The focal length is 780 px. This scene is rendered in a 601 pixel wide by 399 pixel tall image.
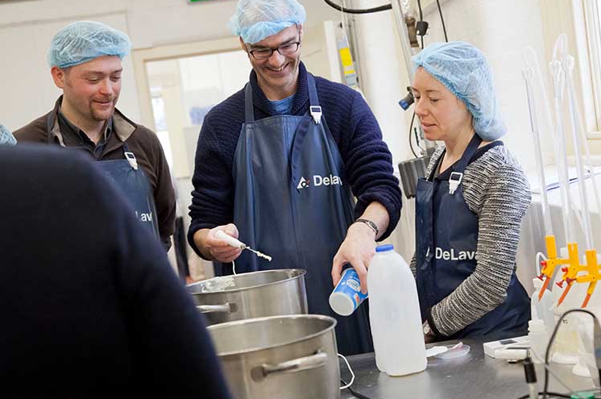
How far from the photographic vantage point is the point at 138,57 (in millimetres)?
5655

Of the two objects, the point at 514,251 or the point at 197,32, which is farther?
the point at 197,32

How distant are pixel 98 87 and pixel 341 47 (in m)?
2.23

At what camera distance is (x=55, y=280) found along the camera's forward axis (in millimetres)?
581

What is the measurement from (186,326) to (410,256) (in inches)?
141

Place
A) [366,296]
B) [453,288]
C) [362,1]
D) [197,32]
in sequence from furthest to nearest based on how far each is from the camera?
[197,32], [362,1], [453,288], [366,296]

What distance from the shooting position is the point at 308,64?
16.8ft

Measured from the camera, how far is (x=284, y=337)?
1220 millimetres

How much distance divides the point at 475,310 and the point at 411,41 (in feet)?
5.85

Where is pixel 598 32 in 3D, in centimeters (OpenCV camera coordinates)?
(96, -53, 249)

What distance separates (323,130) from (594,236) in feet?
2.55

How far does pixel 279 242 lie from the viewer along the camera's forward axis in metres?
2.09

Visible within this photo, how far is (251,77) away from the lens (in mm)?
2189

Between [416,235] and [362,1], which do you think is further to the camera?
[362,1]

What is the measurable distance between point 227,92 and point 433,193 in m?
7.27

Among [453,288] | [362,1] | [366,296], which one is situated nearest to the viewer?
[366,296]

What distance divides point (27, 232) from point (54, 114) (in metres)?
1.94

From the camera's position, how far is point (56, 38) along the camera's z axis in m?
2.51

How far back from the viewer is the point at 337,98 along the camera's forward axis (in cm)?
214

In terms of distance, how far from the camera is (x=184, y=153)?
8.34 m

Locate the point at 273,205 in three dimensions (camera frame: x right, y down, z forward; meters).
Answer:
(-0.07, 0.02, 2.11)

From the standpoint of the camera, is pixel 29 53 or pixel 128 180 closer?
pixel 128 180

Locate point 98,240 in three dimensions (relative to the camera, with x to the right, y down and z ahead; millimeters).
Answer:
(-153, 31, 592)
